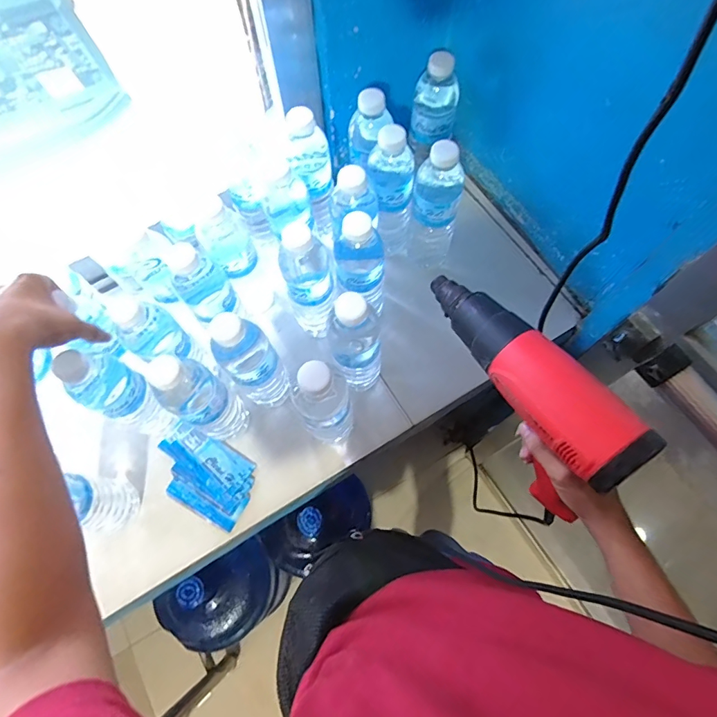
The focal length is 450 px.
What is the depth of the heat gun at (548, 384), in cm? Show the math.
Edges: (430, 284), (626, 479)
True span ≈ 30.3 cm
Span in pixels = √((626 − 430)² + (479 − 284)²) = 276 px
Distance = focal length × true span / span in pixels = 450 × 30.3 / 276 = 49.4 cm
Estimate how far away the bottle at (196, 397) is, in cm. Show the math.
Edges: (148, 362), (246, 429)
True span ≈ 13.5 cm
Span in pixels = √((246 − 148)² + (429 − 362)²) = 119 px
Distance = focal length × true span / span in pixels = 450 × 13.5 / 119 = 51.1 cm
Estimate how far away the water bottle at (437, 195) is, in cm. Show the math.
Edges: (447, 139), (422, 266)
True span ≈ 17.2 cm
Span in pixels = √((447 − 422)² + (266 − 139)²) = 129 px
Distance = focal length × true span / span in pixels = 450 × 17.2 / 129 = 60.0 cm
